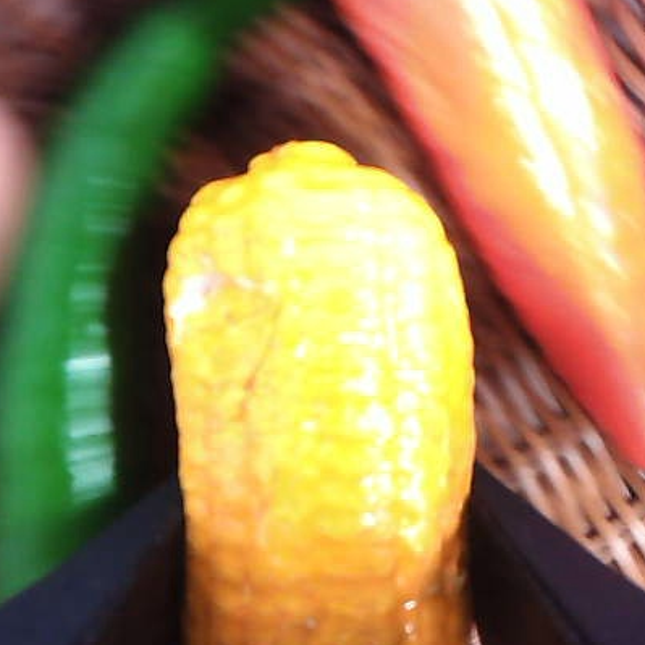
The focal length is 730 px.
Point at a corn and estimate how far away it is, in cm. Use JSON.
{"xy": [322, 421], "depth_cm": 8.8}
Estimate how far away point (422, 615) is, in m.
0.090
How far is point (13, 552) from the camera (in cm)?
12.0
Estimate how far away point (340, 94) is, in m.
0.160
